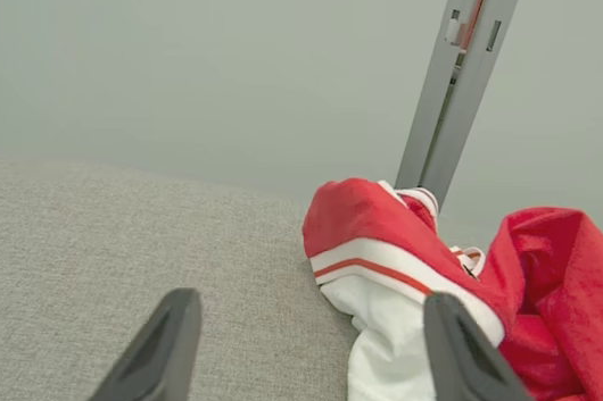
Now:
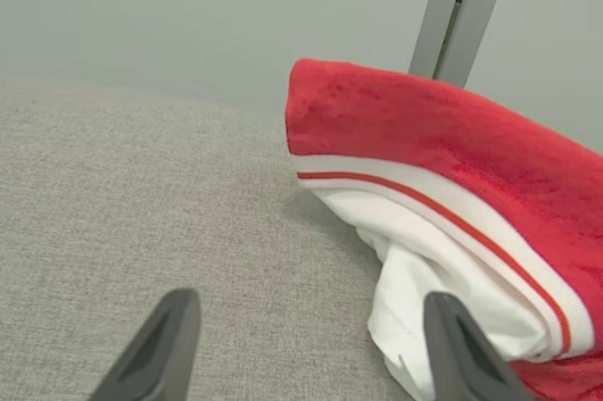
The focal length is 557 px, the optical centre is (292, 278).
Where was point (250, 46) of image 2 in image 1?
[256, 125]
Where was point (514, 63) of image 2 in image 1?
[503, 143]
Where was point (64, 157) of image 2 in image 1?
[90, 243]
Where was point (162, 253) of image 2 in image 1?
hidden
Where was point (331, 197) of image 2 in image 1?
[336, 288]
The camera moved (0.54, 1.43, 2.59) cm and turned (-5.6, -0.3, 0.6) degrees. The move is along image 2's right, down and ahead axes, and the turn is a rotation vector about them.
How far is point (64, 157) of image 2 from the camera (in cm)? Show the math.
In image 1: (90, 243)
Lens distortion: small
Corrected for the turn = (90, 243) rotated by (5.6, 0.3, -0.6) degrees = (90, 190)
Disparity in y = 190 − 157 = 33 px
Pixels from centre = 190 − 278 = -88 px
Depth = (focal length × move down − pixels from centre × move ahead) / disparity = (557 × 1.43 − (-88) × 2.59) / 33 = (796.51 − (-227.92)) / 33 = 1024.43 / 33 = 31.0 cm
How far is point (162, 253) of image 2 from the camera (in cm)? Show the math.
In image 1: hidden, so can't triangulate
Estimated depth ≈ 24.8 cm
